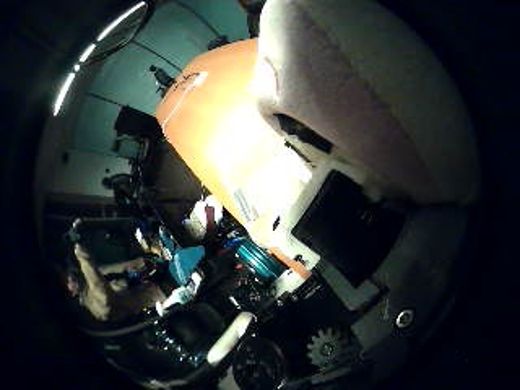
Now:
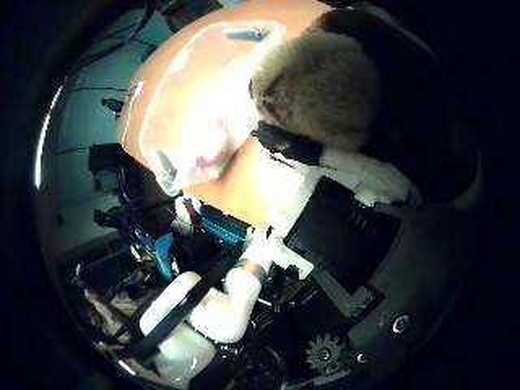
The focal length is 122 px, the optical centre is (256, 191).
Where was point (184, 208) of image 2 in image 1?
[204, 213]
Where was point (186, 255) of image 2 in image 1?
[211, 271]
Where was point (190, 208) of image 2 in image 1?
[210, 216]
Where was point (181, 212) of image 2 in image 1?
[199, 215]
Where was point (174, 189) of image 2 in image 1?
[270, 244]
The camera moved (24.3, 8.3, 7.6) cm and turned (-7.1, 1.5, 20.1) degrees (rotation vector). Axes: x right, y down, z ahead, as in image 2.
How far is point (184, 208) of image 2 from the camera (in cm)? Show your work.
In image 1: (204, 213)
Lens distortion: too large to triangulate
Estimated depth ≈ 111.1 cm
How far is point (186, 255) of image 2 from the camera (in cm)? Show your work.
In image 1: (211, 271)
Lens distortion: too large to triangulate
Estimated depth ≈ 51.7 cm
